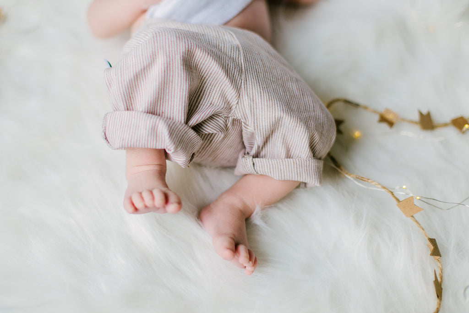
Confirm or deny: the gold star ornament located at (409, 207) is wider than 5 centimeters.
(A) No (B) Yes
A
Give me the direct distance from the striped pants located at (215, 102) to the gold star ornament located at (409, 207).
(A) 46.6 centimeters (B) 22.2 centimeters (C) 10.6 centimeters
B
